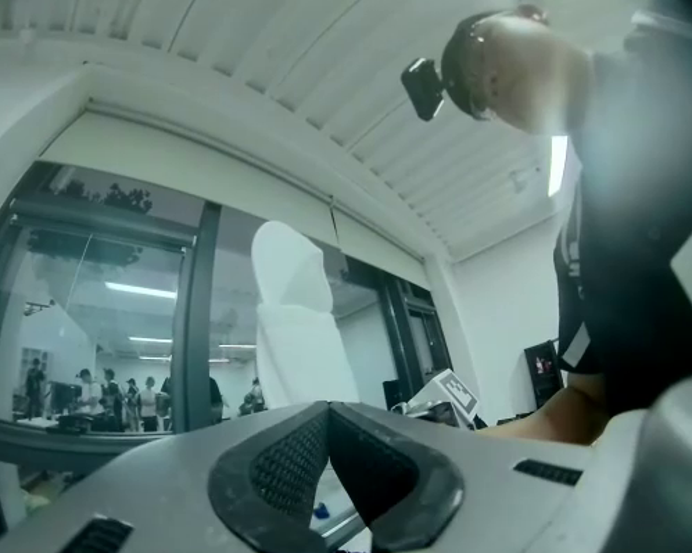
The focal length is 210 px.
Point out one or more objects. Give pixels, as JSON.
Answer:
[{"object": "slippers", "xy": [290, 323]}]

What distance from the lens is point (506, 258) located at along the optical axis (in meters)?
2.936

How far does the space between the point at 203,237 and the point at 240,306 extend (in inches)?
14.20

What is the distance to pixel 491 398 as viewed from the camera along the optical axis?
243.9 centimetres

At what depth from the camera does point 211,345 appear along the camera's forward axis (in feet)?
2.303

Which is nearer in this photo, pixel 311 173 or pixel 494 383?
pixel 311 173

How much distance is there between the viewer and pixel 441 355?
7.663 feet

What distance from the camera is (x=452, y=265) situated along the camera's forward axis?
343.0cm

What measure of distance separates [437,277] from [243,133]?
2.590 m

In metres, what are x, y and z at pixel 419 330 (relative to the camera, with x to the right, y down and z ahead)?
(0.889, 0.632, 2.400)

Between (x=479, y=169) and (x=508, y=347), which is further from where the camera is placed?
(x=508, y=347)

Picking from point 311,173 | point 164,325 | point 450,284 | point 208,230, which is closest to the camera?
point 164,325

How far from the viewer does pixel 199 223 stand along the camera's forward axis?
81.7cm

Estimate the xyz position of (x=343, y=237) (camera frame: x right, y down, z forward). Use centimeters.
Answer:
(-1.9, -29.5, 158.1)

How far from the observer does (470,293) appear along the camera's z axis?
313.4 cm

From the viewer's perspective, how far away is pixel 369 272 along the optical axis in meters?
2.134

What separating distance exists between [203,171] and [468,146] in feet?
7.148

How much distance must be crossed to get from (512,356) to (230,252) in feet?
11.786
